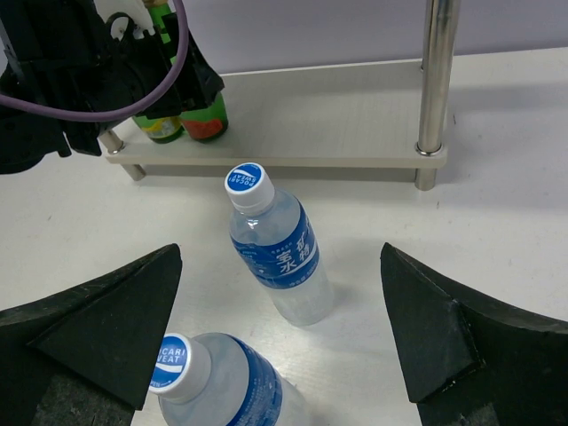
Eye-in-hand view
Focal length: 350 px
* **camera-to-pixel (471, 66) distance:** 23 inches.
* **distance camera to pixel (506, 166):** 17 inches.
* **range to pixel (302, 355):** 14 inches.
* **camera depth of pixel (477, 81):** 22 inches.
